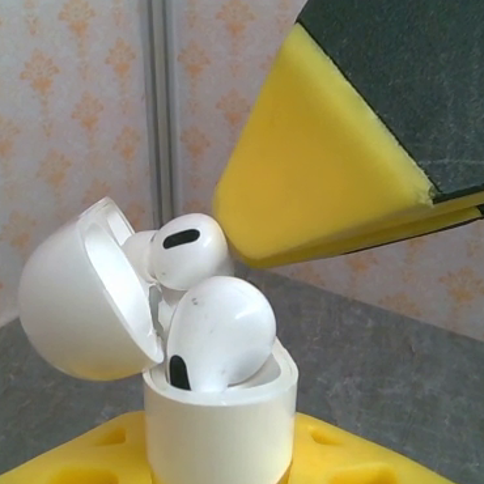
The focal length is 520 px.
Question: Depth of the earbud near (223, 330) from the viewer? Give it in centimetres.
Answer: Approx. 7 cm

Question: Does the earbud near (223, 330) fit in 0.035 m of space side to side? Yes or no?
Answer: Yes

